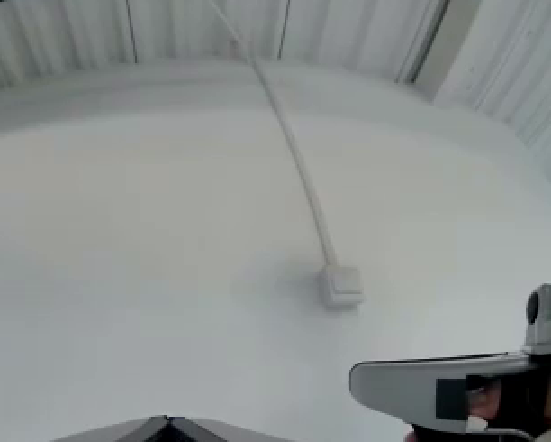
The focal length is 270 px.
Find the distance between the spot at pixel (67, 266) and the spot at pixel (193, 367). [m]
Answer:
Approximately 0.385 meters
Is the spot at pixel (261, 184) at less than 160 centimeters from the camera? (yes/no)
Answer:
Yes
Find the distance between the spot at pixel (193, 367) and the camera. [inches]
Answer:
Approximately 18.1 inches
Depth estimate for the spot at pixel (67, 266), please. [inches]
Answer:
Approximately 19.7 inches
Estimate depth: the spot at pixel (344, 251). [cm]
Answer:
Approximately 72.6 centimeters
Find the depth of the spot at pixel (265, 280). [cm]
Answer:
Approximately 61.6 centimeters
